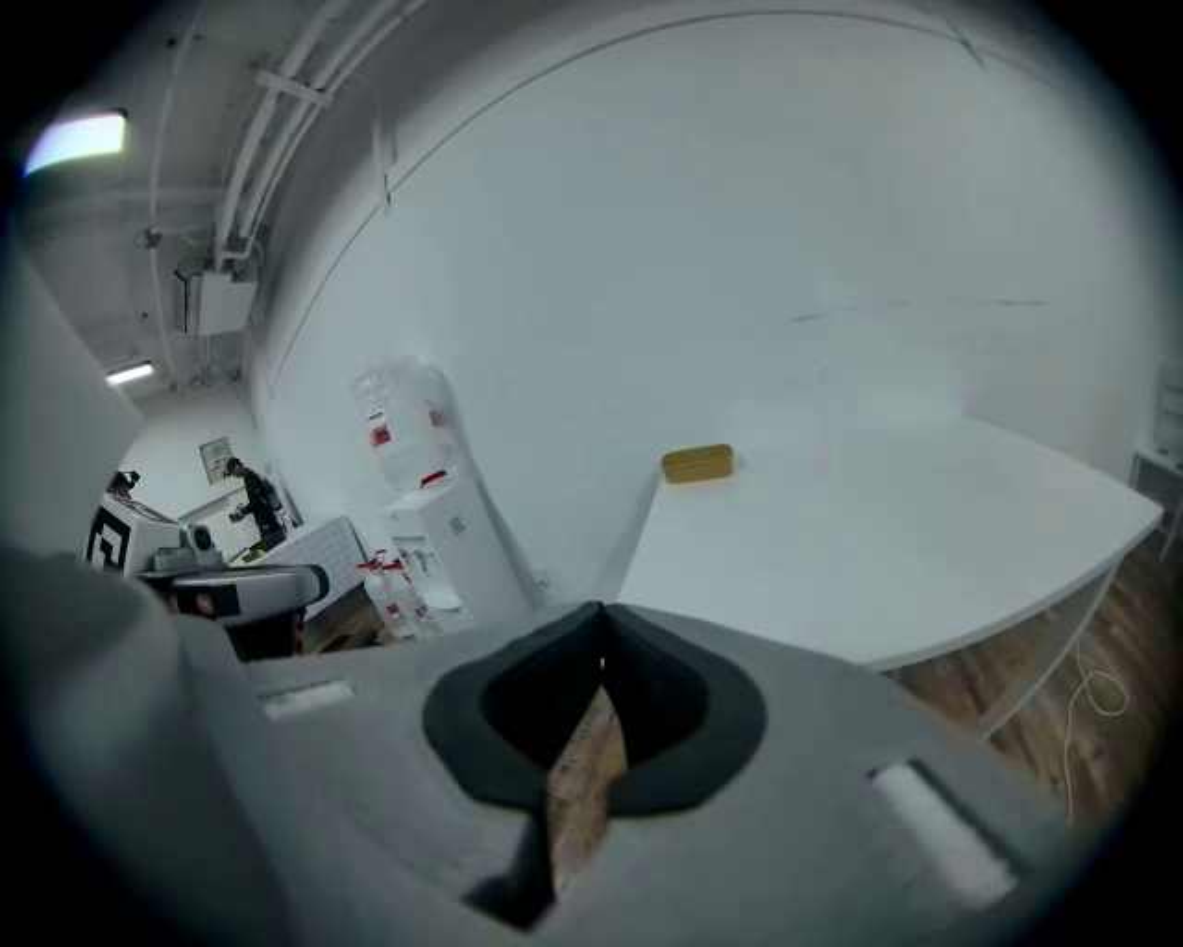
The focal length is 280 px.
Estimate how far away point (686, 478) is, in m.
0.639
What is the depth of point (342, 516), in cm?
149.4
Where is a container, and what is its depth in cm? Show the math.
Location: (695, 465)
Endpoints: (663, 469), (732, 459)
Span in the image = sqrt((732 - 663)^2 + (469 - 459)^2) = 70 px
Actual span: about 16.2 cm
Distance from the camera = focal length * actual span / span in the image = 280 * 16.2 / 70 = 64.8 cm
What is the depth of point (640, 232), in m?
0.615
